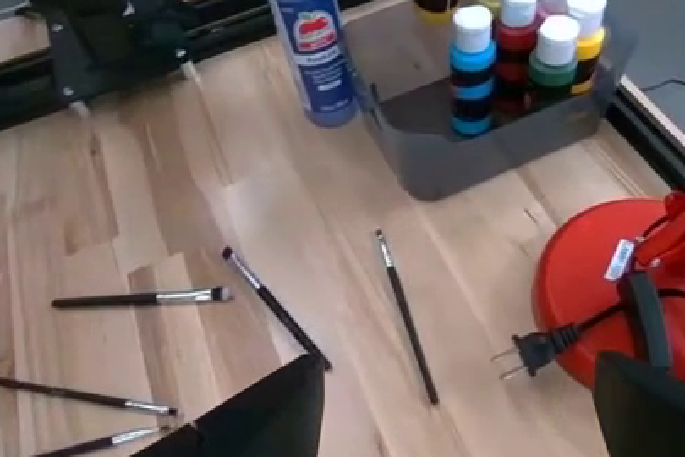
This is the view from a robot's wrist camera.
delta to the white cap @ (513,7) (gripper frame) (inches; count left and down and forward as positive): [-2.3, -3.9, +13.3]
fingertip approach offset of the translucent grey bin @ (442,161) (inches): 12.1
